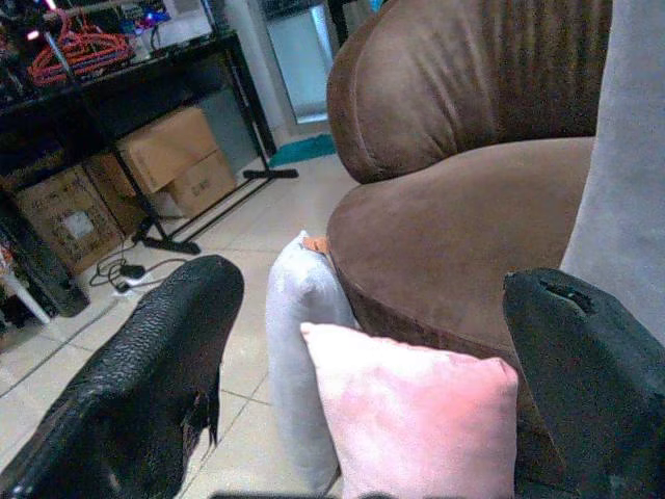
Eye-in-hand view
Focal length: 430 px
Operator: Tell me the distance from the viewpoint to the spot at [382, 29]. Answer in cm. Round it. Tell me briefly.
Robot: 79 cm or so.
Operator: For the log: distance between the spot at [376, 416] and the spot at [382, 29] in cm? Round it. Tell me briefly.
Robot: approx 67 cm
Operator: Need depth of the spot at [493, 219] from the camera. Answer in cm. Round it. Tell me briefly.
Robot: It's roughly 56 cm from the lens.
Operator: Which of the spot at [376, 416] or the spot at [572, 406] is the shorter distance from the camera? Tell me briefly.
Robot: The spot at [572, 406] is nearer.
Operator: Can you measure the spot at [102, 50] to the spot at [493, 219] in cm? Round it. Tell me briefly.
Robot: Roughly 147 cm in a straight line.
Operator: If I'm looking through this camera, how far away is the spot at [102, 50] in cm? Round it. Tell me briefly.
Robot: Close to 143 cm.
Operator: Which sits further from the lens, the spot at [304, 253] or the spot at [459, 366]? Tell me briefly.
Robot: The spot at [304, 253] lies farther out.
